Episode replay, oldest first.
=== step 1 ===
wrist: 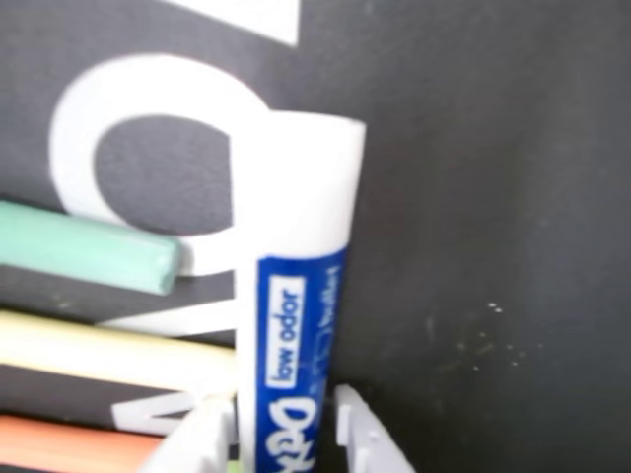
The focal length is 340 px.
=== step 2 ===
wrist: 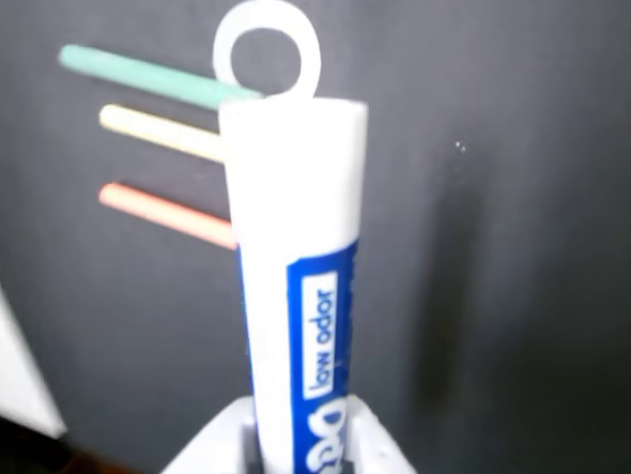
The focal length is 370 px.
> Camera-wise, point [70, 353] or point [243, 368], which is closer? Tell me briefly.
point [243, 368]
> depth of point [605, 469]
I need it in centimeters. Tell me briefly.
Point [605, 469] sits about 15.4 centimetres away.
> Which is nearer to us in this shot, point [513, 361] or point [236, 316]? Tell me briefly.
point [513, 361]
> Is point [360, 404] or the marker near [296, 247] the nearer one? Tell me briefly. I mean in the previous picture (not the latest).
The marker near [296, 247], I think.
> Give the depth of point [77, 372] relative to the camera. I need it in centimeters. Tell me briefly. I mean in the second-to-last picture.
The camera is 6.6 centimetres from point [77, 372].
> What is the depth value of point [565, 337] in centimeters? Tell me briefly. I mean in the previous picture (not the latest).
8.4 centimetres from the camera.
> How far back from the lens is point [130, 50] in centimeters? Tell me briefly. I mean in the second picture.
It's 13.9 centimetres away.
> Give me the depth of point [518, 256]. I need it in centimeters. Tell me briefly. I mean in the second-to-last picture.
Around 7.2 centimetres.
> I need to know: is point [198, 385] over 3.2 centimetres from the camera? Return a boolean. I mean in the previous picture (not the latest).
true
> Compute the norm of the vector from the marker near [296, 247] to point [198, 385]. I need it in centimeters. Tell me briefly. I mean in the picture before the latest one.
About 4.2 centimetres.
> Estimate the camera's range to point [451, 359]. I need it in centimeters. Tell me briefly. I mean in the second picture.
It's roughly 15.5 centimetres from the lens.
